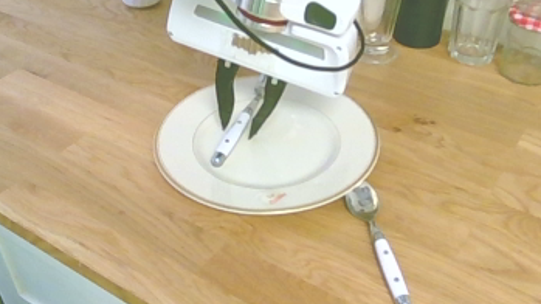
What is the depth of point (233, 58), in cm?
63.7
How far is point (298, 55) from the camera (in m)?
0.609
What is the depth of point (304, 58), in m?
0.609
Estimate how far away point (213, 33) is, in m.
0.627
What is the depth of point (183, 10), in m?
0.623
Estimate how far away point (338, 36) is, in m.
0.575
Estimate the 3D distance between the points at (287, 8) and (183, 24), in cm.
12.8
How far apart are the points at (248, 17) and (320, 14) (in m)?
0.072
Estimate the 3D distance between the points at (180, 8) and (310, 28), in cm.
14.1
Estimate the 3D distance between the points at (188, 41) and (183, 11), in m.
0.033
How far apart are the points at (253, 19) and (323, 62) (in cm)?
8.1
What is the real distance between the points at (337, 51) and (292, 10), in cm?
6.2
